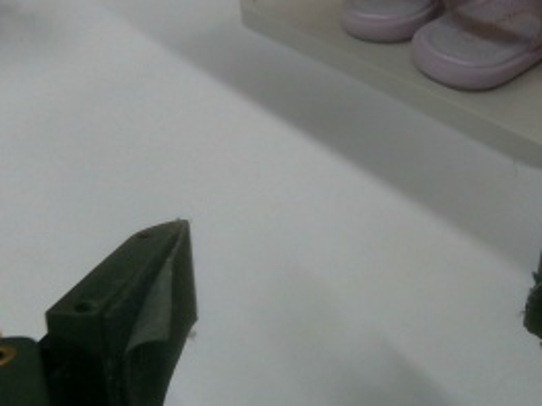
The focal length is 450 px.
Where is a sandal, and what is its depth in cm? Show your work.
Pixel: (394, 1)
Edge pixels: (344, 4), (439, 4)
Size in the image = 439 − 344 = 95 px
Actual size ≈ 5.5 cm
Depth = focal length × actual size / size in the image = 450 × 5.5 / 95 = 26.1 cm
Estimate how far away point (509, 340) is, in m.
0.14
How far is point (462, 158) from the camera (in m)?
0.20
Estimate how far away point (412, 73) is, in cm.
23.1
